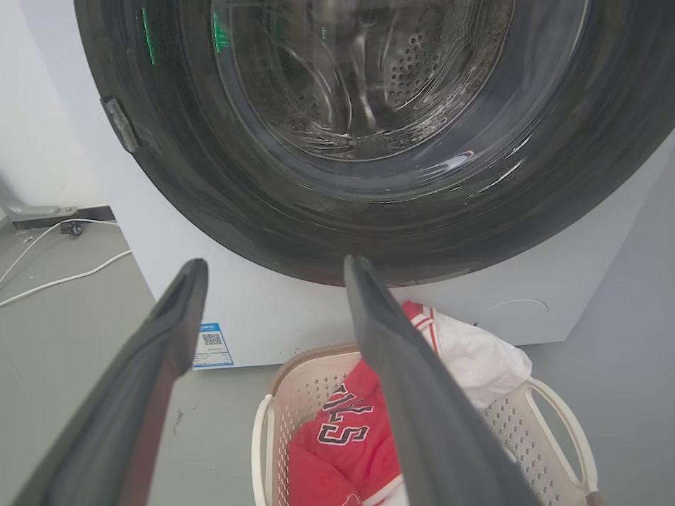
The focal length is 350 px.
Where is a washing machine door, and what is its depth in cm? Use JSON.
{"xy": [408, 211], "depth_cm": 35.3}
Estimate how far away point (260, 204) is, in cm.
34.8
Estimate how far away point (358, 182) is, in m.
0.387
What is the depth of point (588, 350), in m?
0.547
